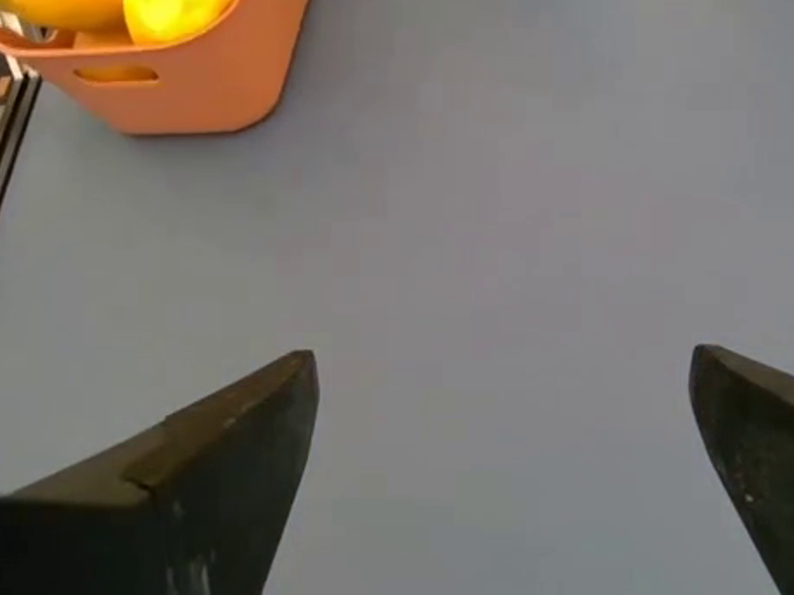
how far to the yellow dimpled lemon at pixel (175, 0) from the fingertips
(Unit: centimetres) Digits only. 27.3
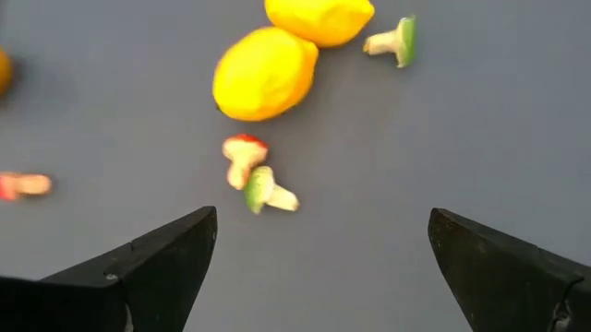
how far to the lemon at pixel (263, 77) from the fingertips
(Unit: centimetres) Digits only. 10.2
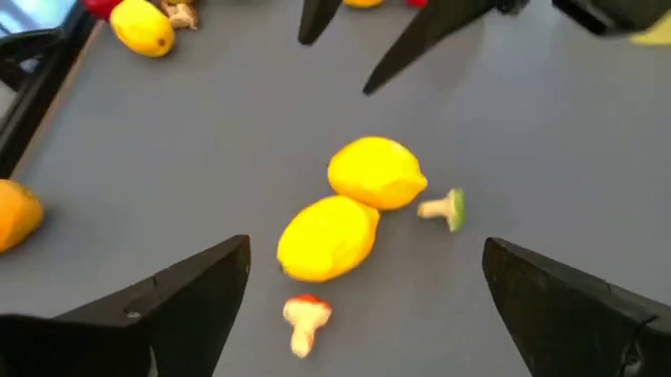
how far to the lemon at pixel (327, 240) from the fingertips
(Unit: centimetres) Digits only. 10.3
